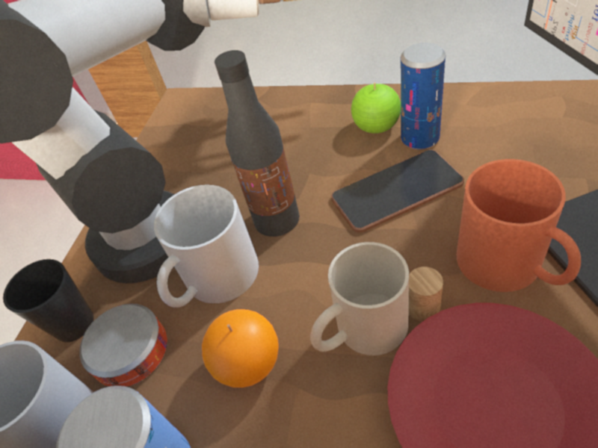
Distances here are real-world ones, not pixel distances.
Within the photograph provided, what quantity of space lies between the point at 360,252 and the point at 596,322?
0.240m

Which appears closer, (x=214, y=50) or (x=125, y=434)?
(x=125, y=434)

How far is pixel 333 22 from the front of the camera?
265.8cm

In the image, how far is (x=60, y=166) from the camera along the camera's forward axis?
0.484 metres

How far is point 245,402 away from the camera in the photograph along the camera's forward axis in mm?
486

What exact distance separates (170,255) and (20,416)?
0.192 meters

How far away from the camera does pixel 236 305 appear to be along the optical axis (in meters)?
0.561

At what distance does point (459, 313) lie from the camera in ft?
1.614

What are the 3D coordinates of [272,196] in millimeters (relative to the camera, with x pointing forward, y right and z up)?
(566, -30, 31)

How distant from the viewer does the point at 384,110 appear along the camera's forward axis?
66.8 cm

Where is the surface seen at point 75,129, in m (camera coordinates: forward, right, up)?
(0.470, -0.213, 0.090)

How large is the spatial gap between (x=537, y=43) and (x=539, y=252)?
6.995ft

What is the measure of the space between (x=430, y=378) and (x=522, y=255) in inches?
5.75

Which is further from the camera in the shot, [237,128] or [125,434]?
[237,128]

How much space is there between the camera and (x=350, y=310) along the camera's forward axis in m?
0.440

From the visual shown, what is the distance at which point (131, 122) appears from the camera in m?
2.191

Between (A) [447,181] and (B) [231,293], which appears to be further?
(A) [447,181]

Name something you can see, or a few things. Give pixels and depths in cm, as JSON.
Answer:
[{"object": "mug", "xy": [211, 260], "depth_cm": 51.0}, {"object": "can", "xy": [421, 95], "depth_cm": 60.8}]
